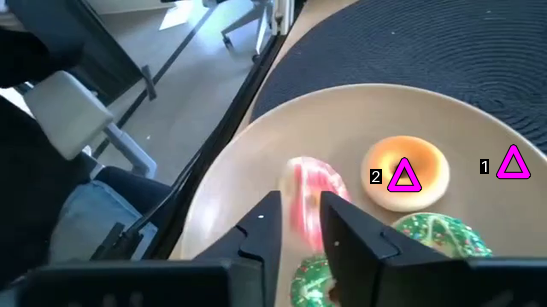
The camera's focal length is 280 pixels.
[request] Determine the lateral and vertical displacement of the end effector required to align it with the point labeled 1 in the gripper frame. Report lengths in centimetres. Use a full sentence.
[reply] Lining the jaws up with the point labeled 1 requires a translation of 10.7cm to the right and 0.4cm up.
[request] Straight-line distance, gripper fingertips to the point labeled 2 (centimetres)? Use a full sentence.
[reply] The straight-line distance between the gripper tips and the point labeled 2 is 7.7cm.
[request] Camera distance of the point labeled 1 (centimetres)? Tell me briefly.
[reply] The camera is separated from the point labeled 1 by 13.8cm.
